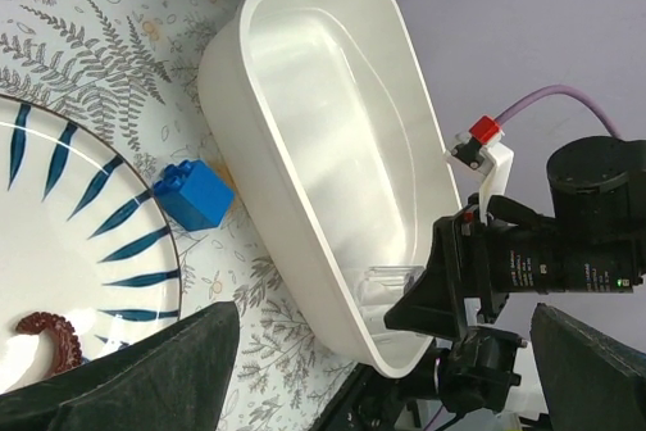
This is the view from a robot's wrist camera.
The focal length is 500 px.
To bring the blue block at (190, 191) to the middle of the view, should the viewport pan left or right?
left
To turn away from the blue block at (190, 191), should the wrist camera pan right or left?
right
